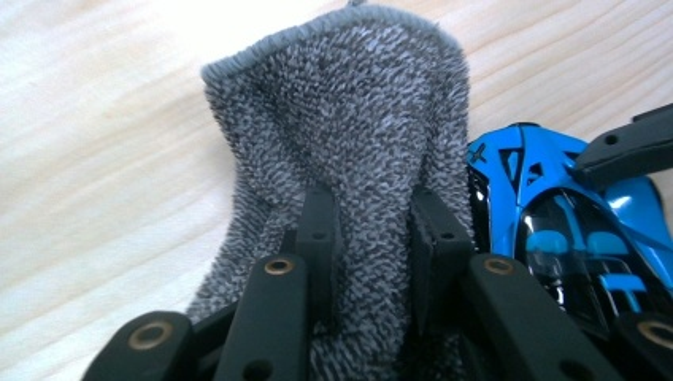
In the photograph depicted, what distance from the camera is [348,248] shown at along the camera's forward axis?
0.266 feet

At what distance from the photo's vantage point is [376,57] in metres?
0.084

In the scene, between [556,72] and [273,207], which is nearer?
[273,207]

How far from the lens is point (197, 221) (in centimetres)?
12.2

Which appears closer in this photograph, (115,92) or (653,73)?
(115,92)

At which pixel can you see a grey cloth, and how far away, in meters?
(357, 135), 0.084 meters

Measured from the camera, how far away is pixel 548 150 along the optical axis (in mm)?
122

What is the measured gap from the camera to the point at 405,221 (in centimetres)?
8.2

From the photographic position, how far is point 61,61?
0.143 meters

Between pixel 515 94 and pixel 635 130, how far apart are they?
7.5 cm

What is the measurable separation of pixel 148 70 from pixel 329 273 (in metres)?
0.128

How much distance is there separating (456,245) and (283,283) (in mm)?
34

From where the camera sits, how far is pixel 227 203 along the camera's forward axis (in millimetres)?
125

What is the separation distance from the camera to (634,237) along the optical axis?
10.9 centimetres

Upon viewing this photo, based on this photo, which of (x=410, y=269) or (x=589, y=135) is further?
(x=589, y=135)

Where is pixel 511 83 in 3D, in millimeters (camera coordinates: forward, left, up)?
(158, -81, 49)

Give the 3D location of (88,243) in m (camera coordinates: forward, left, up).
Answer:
(0.116, 0.085, -0.018)

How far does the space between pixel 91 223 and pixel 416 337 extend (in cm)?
11.4
